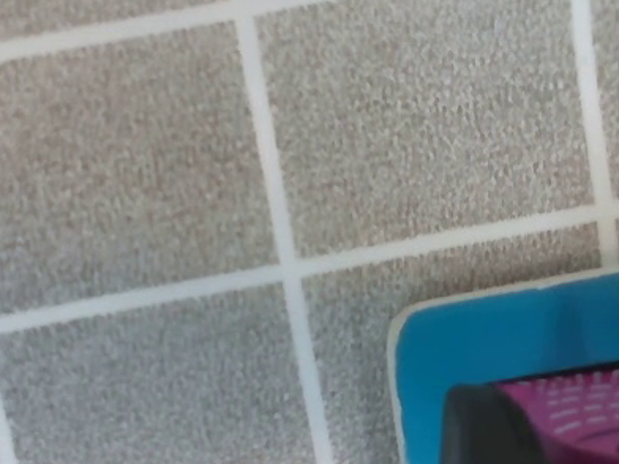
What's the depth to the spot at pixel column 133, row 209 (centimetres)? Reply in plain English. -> It's roughly 13.8 cm from the lens.
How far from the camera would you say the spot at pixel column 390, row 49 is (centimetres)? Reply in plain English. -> 13.8 cm from the camera.
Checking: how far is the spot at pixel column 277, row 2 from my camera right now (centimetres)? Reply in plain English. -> 13.6 cm, roughly.
